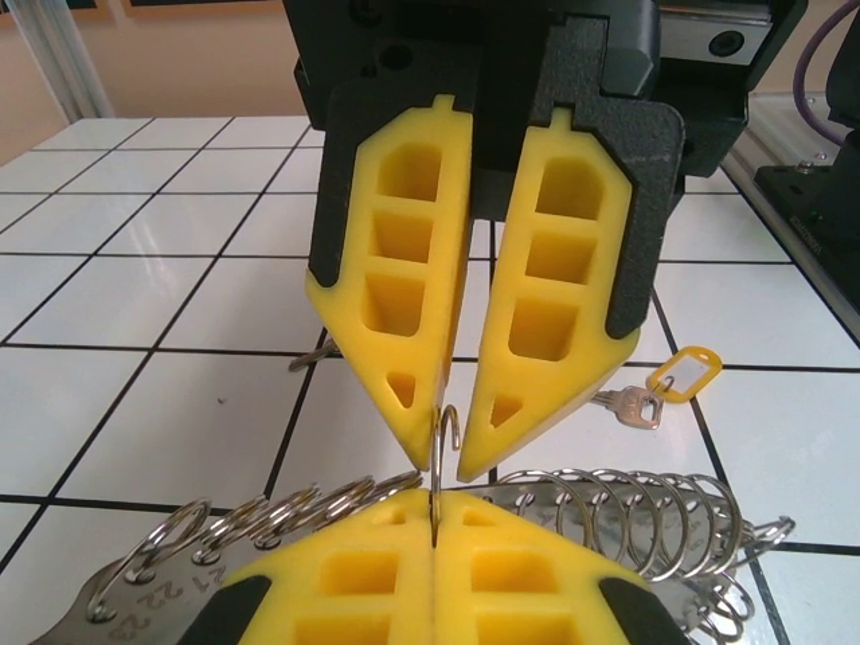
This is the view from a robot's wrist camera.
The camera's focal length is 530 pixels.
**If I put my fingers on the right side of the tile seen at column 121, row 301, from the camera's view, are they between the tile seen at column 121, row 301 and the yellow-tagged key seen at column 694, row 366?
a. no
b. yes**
b

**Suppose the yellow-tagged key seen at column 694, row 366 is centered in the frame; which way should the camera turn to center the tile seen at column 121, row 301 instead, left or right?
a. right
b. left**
b

